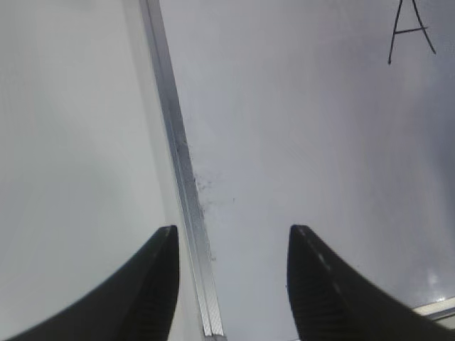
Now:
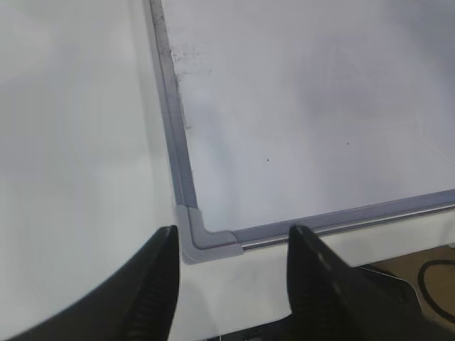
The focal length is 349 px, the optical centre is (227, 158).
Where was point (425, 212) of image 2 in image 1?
hidden
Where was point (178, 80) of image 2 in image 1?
[203, 210]
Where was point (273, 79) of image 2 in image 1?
[292, 205]
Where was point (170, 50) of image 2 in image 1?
[194, 179]
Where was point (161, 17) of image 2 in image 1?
[184, 141]
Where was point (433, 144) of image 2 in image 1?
[427, 263]
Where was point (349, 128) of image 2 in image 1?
[357, 252]
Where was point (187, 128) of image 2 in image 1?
[212, 260]
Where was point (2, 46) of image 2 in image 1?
[24, 179]
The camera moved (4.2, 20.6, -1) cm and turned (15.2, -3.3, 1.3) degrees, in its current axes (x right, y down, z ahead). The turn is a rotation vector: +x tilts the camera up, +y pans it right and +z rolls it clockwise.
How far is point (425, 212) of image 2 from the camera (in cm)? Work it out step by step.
In image 1: hidden, so can't triangulate
Depth by eye ≈ 30.2 cm
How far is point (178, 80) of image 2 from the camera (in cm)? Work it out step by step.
In image 1: (203, 210)
Lens distortion: small
Corrected for the turn = (203, 210) rotated by (-15.2, 3.3, -1.3) degrees = (225, 311)
Shift in y = 311 - 80 = 231 px
Pixels from centre = 311 - 158 = 153 px
Depth = (focal length × move down - pixels from centre × move ahead) / shift = (349 × 20.6 - 153 × (-1)) / 231 = (7189.4 - (-153)) / 231 = 7342.4 / 231 = 31.8 cm
